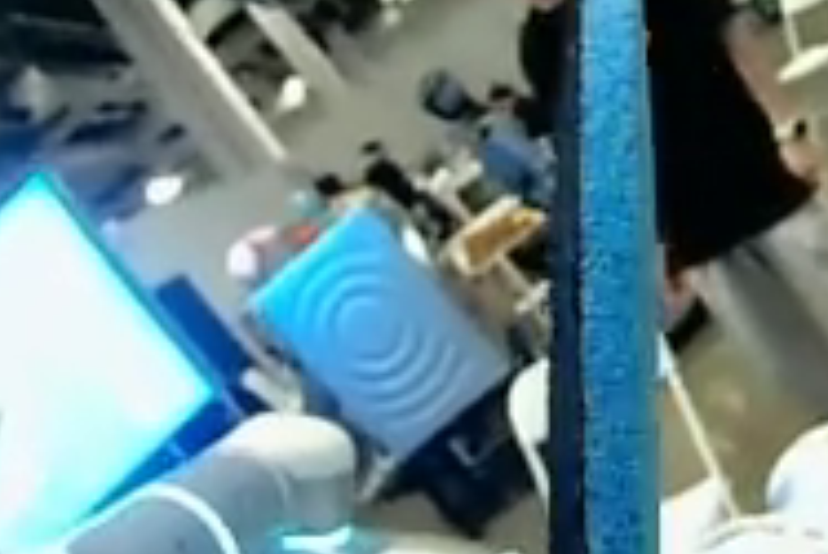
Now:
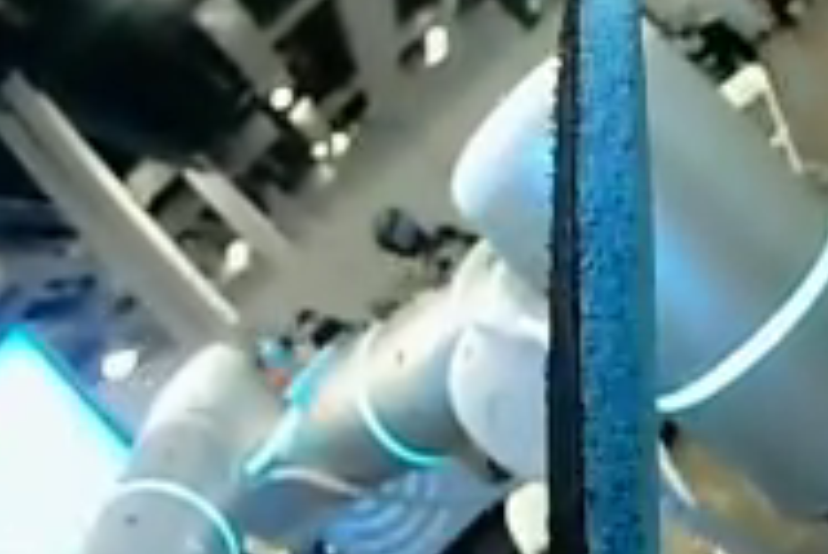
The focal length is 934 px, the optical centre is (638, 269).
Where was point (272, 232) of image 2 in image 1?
[330, 71]
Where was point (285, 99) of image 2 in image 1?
out of view
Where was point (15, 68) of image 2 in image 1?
out of view
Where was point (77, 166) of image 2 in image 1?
out of view
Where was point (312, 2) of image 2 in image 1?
out of view
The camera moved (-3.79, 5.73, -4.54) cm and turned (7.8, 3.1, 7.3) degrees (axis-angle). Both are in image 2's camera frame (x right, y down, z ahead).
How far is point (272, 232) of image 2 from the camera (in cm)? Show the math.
Match in image 1: (330, 71)
Lens distortion: too large to triangulate
Depth by eye ≈ 762.2 cm
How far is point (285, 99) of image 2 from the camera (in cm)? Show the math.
Match in image 1: out of view, so can't triangulate
Depth by eye ≈ 770.5 cm
